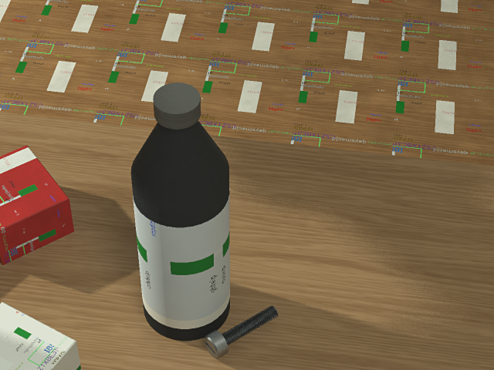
Compute the depth of the point at <194, 268> in camera coordinates. Tell me briefly.
Around 78.3 centimetres.

Depth of the bolt near <248, 325> from the viewer? Answer in a sentence.
I'd estimate 83.7 centimetres.

How far does the bottle near <182, 220> lie from the point of view of this shot? Tell me briefly.
Depth: 74.5 centimetres.

What's the camera depth reading for the point at <13, 210>? Tell me briefly.
87.7 centimetres or so.

